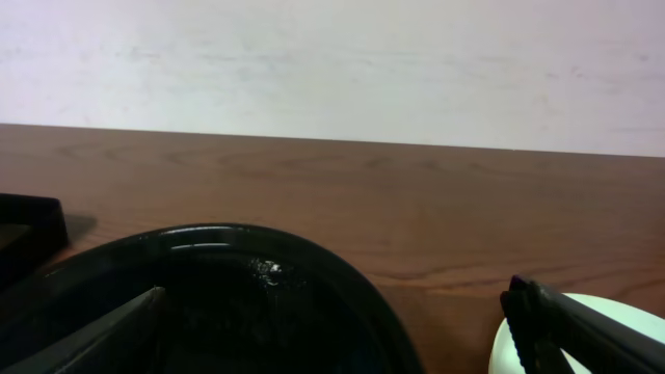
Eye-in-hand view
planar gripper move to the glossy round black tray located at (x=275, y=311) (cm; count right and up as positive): (-5, -14)
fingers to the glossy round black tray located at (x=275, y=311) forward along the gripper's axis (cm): 14
